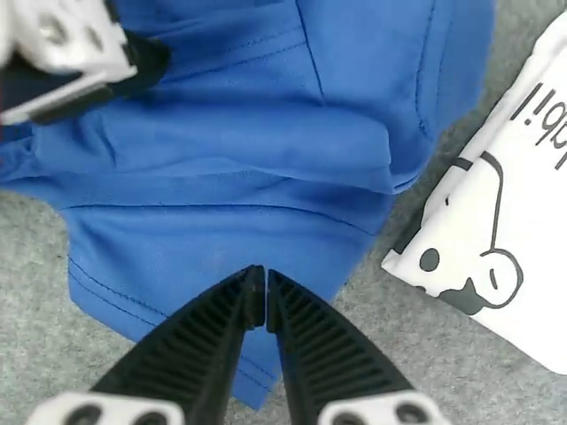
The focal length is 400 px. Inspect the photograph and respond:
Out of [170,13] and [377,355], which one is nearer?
[377,355]

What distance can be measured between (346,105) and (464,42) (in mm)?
49

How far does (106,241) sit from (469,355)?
7.45 inches

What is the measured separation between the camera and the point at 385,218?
184 mm

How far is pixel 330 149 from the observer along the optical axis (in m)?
0.14

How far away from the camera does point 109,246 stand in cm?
17.3

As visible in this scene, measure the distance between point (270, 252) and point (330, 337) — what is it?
0.281ft

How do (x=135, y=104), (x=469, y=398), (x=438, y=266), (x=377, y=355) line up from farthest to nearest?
(x=469, y=398) → (x=438, y=266) → (x=135, y=104) → (x=377, y=355)

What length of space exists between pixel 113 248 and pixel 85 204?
22 mm

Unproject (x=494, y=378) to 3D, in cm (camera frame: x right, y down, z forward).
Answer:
(11.0, 8.9, 21.7)

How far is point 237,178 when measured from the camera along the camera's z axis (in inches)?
6.74

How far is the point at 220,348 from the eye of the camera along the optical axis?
0.10 m

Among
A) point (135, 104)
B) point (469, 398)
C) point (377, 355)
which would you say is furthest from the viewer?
point (469, 398)

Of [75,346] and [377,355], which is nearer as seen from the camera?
[377,355]

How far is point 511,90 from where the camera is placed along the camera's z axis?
181mm

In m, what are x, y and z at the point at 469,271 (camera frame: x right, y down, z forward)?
(0.083, 0.027, 0.187)

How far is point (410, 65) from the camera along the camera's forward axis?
154 mm

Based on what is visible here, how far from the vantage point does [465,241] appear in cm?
18.5

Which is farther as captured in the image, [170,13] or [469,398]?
[469,398]

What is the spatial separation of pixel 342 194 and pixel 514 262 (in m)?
0.09

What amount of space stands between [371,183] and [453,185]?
49 millimetres

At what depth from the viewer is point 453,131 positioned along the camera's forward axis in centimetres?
19.1

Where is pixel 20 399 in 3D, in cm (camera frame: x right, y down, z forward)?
(-12.9, 8.9, 18.8)
